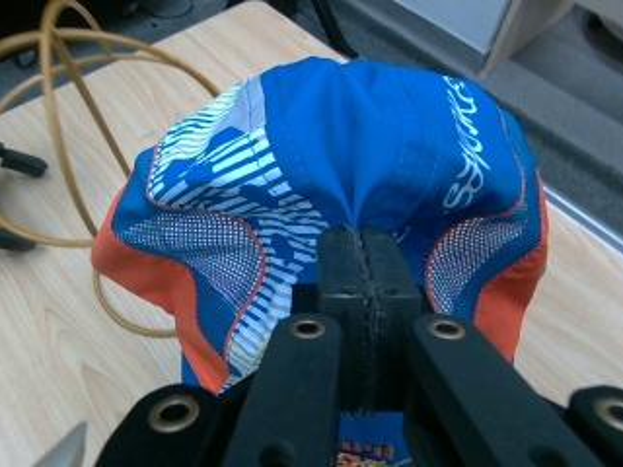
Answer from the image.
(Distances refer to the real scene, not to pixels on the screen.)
<question>How far off is the spot at pixel (x=162, y=323) from the spot at pixel (x=63, y=113)?</question>
<answer>approx 0.320 m</answer>
<question>How far off is the spot at pixel (x=119, y=144) from the spot at pixel (x=314, y=133)?</question>
<answer>approx 0.453 m</answer>
<question>How far off is the spot at pixel (x=581, y=34) from the spot at pixel (x=39, y=109)?</question>
<answer>approx 1.889 m</answer>
